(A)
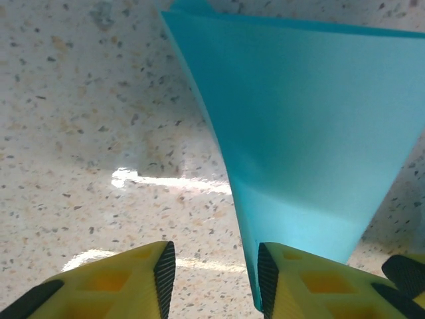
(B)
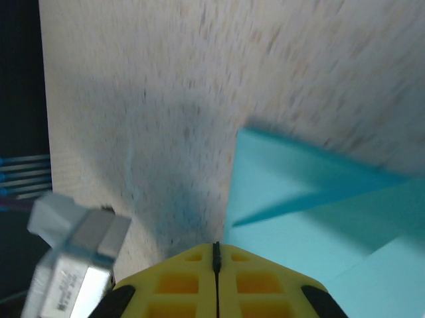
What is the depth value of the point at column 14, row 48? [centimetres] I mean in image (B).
49.2 centimetres
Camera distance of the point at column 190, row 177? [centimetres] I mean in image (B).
18.5 centimetres
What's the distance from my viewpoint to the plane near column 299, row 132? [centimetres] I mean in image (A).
11.1 centimetres
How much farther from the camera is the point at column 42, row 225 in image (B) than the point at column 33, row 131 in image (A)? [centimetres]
3.8 centimetres
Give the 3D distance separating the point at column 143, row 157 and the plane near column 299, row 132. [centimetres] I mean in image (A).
6.8 centimetres
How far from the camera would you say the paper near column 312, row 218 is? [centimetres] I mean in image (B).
11.7 centimetres
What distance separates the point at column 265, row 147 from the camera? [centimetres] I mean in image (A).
11.2 centimetres
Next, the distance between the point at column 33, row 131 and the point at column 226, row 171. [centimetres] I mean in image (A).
8.1 centimetres
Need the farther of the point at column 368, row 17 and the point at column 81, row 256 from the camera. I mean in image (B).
the point at column 81, row 256
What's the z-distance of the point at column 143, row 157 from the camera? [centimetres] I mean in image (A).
11.1 centimetres
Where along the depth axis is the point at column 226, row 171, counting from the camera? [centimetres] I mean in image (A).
11.8 centimetres
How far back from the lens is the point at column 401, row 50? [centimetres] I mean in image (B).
8.7 centimetres
